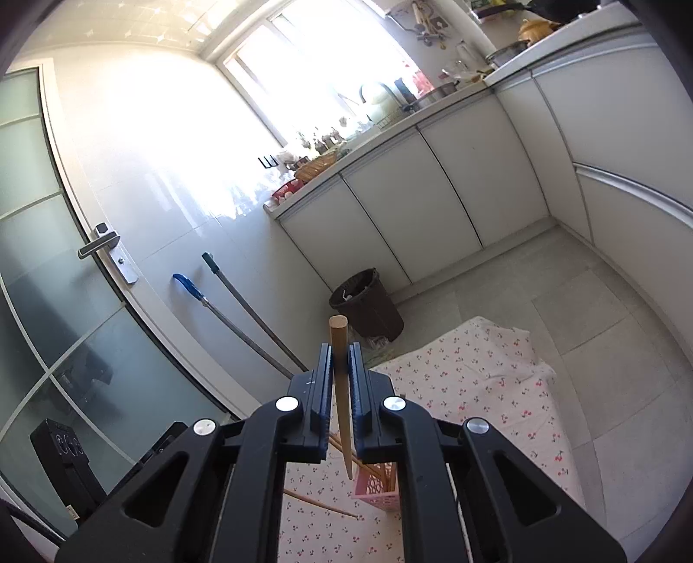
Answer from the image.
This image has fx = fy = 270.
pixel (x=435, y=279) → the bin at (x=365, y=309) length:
429 millimetres
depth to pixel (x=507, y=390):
388 millimetres
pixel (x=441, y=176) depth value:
1015 millimetres
